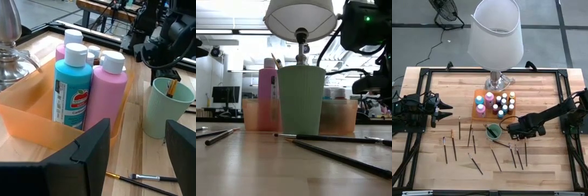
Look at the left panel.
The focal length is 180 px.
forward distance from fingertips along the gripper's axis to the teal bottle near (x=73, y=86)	12.2 cm
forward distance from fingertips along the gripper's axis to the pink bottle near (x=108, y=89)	12.7 cm
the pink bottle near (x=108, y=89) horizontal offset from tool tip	2.9 cm left
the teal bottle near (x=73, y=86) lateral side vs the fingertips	left
